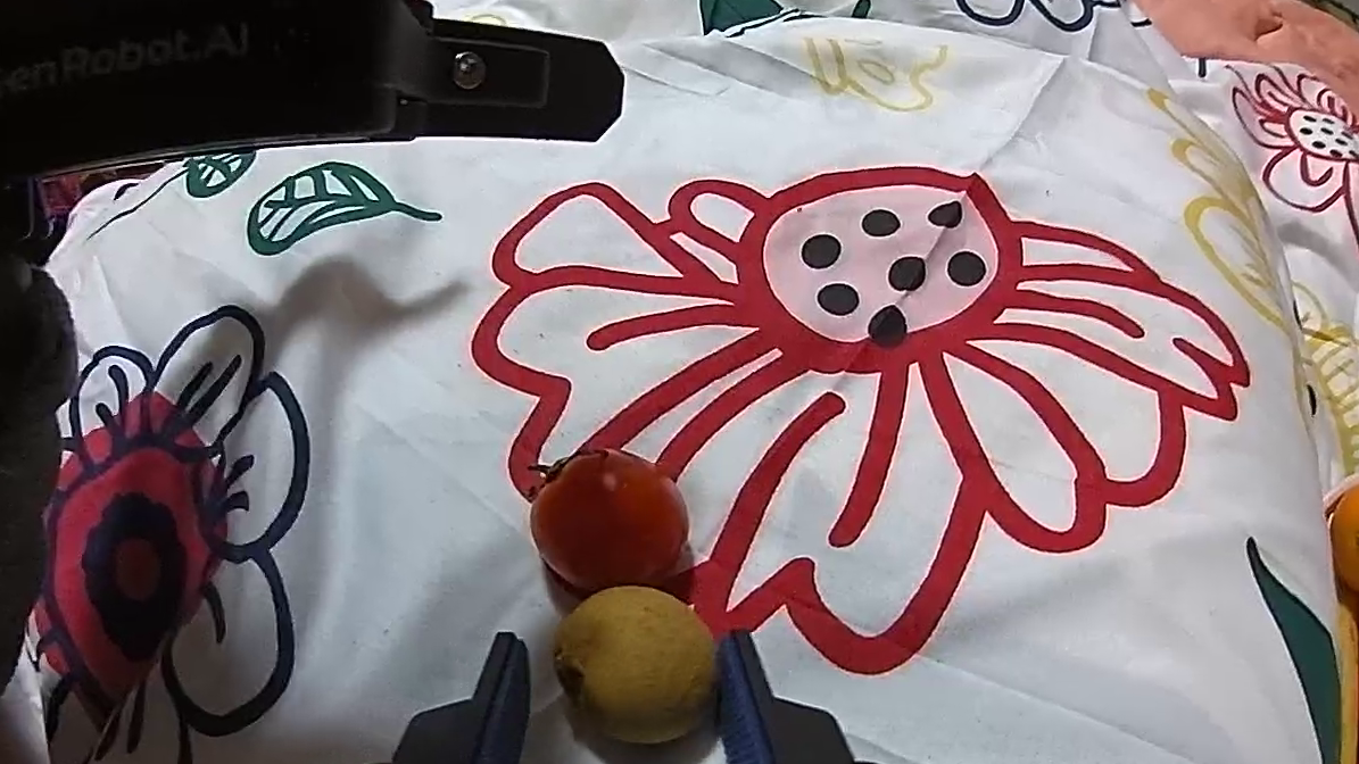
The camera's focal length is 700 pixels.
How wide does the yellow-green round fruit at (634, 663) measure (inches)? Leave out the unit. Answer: 1.1
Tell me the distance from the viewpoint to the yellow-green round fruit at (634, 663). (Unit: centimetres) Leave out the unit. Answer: 11.1
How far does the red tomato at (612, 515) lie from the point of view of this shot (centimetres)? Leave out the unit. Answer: 12.9
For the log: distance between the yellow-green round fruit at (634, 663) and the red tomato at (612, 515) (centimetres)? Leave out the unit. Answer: 3.0
